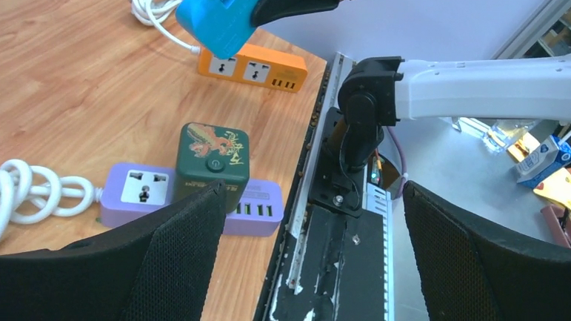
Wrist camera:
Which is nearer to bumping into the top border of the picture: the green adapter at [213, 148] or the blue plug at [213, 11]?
the blue plug
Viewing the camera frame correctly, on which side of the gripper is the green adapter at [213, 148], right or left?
left
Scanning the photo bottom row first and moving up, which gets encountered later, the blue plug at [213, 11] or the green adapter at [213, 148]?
the blue plug
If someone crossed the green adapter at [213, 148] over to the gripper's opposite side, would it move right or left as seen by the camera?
right
